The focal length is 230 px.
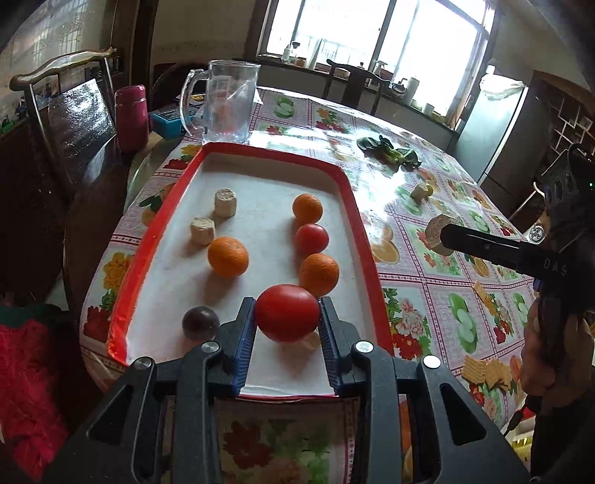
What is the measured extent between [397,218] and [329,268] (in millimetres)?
208

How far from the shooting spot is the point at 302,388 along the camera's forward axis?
14.6 cm

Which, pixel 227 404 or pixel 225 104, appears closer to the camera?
pixel 227 404

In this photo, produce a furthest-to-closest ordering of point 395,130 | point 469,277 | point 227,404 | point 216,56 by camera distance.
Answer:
point 216,56
point 395,130
point 469,277
point 227,404

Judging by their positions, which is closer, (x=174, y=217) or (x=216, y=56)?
(x=174, y=217)

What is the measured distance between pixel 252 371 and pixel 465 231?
0.19 meters

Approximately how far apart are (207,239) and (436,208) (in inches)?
17.27

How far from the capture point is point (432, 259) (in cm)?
28.2

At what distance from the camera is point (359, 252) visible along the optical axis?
23.9cm

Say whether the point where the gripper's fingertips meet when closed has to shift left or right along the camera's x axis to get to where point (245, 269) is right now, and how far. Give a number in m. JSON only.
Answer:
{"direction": "left", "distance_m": 0.034}

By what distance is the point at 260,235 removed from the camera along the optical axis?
239 mm

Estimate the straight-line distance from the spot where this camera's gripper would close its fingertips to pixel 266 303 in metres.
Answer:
0.03

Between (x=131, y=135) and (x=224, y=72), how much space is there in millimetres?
236

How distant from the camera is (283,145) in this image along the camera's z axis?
16.09 inches

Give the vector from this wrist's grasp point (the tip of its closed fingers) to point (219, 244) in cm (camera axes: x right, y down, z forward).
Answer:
(-5.3, -3.4, 4.9)

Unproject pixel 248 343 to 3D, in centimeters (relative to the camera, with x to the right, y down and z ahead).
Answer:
(-1.6, 4.3, 9.2)

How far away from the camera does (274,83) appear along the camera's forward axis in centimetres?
136.0

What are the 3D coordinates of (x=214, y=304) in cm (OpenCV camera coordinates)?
(-5.8, 4.9, 17.6)

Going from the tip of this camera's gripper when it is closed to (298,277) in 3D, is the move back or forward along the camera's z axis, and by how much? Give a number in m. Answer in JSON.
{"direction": "forward", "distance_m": 0.084}

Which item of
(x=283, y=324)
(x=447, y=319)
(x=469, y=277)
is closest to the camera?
(x=283, y=324)

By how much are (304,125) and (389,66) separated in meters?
1.58

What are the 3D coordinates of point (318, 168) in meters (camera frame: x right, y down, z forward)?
(0.048, -0.114, 0.330)

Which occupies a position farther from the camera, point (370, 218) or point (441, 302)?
point (370, 218)

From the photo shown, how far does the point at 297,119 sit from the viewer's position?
47.1 centimetres

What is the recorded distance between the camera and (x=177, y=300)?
0.555 feet

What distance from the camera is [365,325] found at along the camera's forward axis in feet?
0.63

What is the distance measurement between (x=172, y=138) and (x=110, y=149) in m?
0.18
